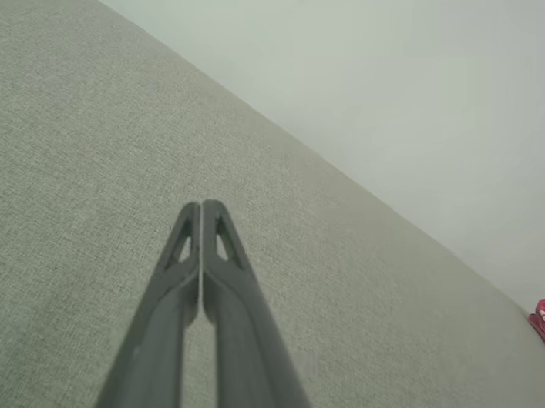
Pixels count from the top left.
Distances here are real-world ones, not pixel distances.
distance from the point at [65, 282] to the point at [24, 319]: 0.026m
the point at [196, 52] distance to camera: 0.626m
the point at [508, 386] depth (from camera): 0.411m
the point at [416, 378] compared to the point at [193, 49], nearer: the point at [416, 378]
camera depth of the point at [65, 282]: 0.171m
nearest to cam (the point at [24, 319]|the point at [10, 139]): the point at [24, 319]
